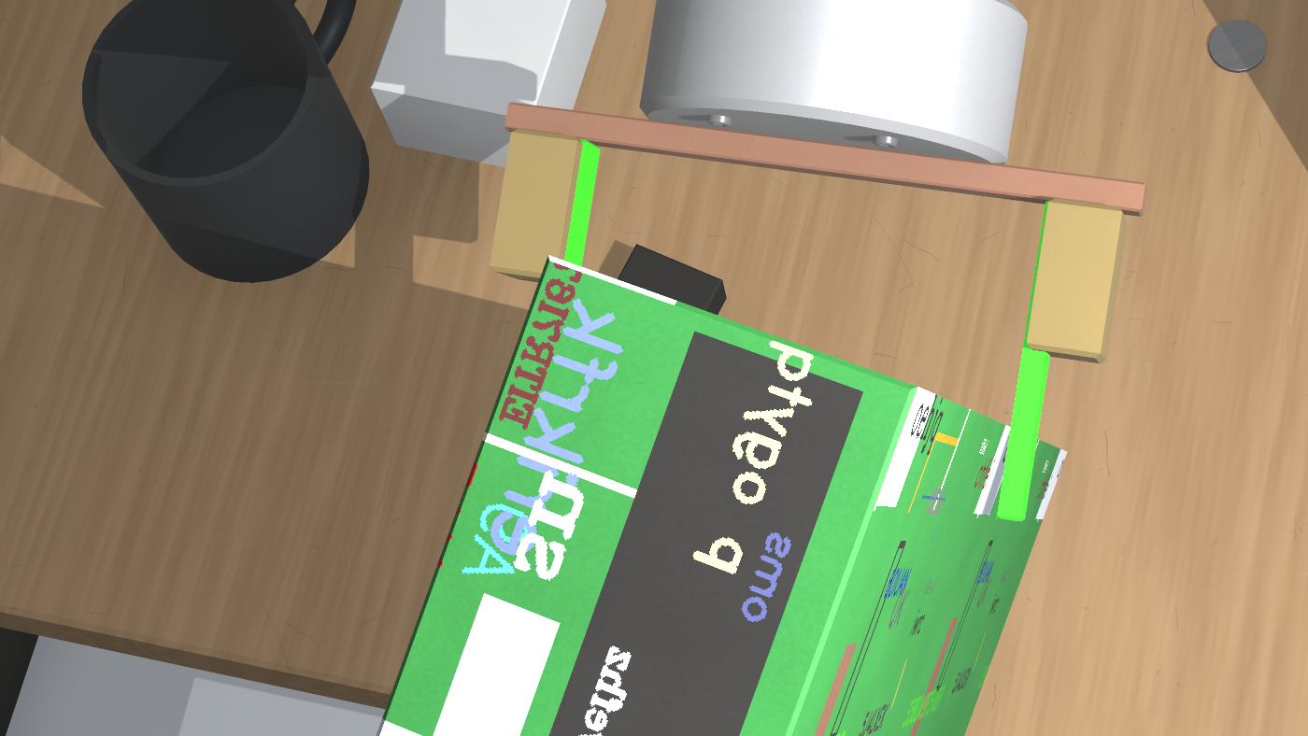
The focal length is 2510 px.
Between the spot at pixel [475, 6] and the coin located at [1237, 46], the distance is 26.0 cm.
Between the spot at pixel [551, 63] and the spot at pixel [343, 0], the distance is 8.4 cm.
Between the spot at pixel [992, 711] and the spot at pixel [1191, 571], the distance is 7.8 cm.
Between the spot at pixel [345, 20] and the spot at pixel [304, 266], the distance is 8.8 cm.
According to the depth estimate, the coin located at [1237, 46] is 85.8 cm from the camera.
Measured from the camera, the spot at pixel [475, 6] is 84.9 cm away.
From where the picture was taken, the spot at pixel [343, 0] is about 87.2 cm away.
